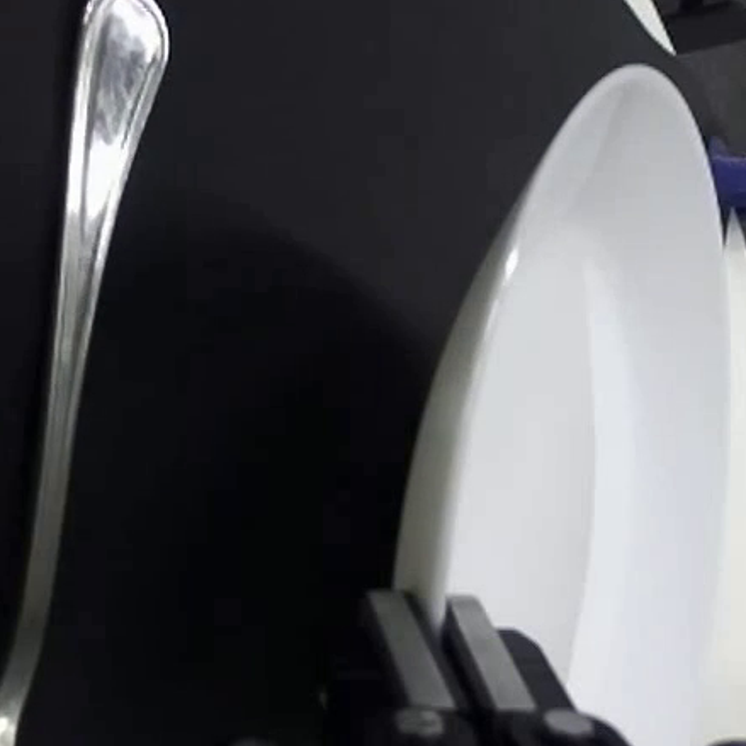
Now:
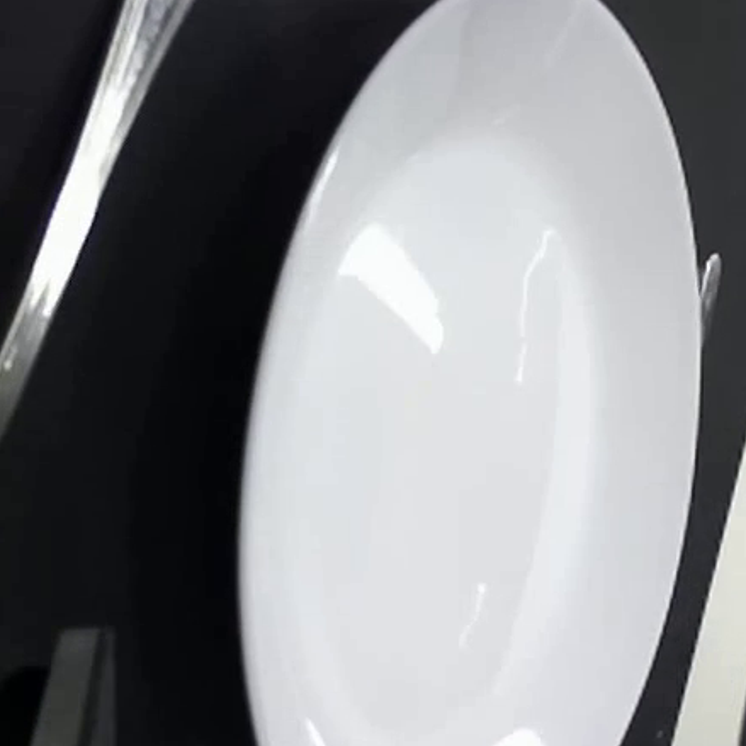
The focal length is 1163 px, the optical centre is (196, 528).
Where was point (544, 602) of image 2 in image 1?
hidden
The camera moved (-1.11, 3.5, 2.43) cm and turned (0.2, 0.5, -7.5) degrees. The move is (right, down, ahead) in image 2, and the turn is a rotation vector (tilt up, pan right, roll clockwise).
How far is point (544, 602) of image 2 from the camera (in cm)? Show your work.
In image 1: hidden, so can't triangulate
Depth: about 28.9 cm
